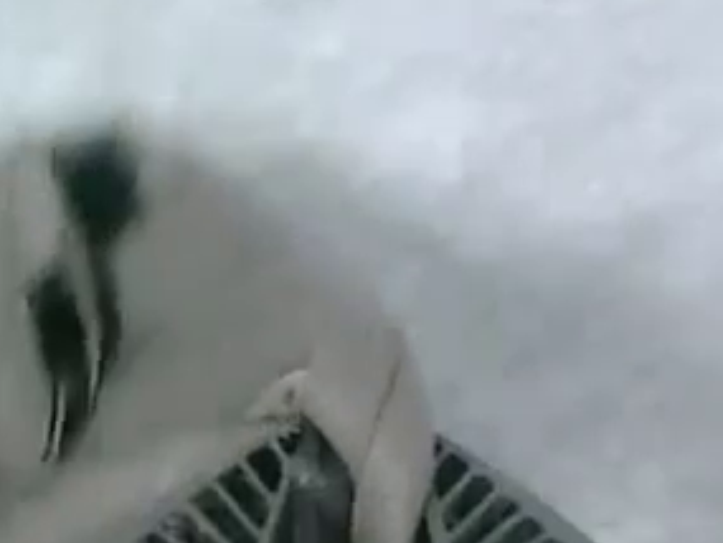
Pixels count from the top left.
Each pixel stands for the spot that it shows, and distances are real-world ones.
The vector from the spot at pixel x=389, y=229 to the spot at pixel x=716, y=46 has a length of 11 centimeters.
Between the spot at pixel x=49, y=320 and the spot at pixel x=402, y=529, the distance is 14 centimeters.
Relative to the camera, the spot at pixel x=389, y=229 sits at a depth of 29 centimeters.
